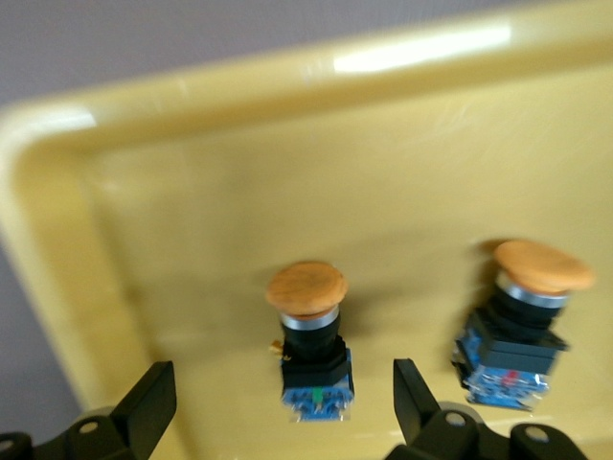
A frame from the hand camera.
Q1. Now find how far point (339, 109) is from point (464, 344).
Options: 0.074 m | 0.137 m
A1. 0.137 m

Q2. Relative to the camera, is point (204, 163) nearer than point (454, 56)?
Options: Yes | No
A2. No

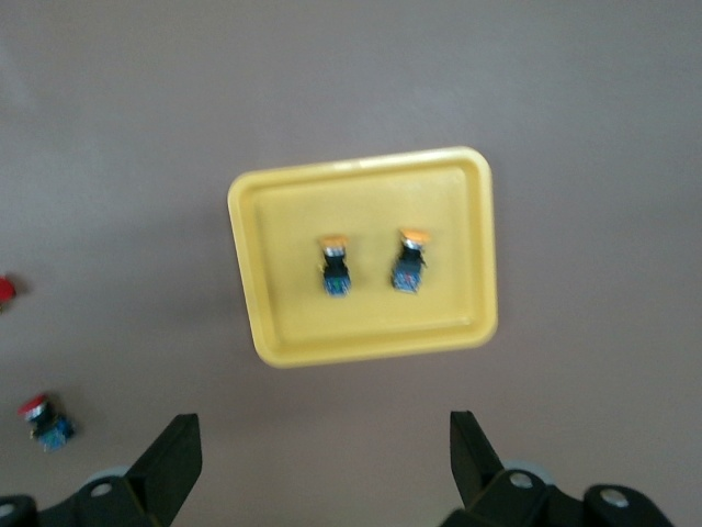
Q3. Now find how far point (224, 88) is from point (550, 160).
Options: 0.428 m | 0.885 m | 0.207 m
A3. 0.428 m

